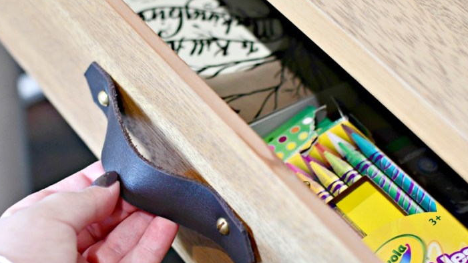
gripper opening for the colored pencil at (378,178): 0.8 centimeters
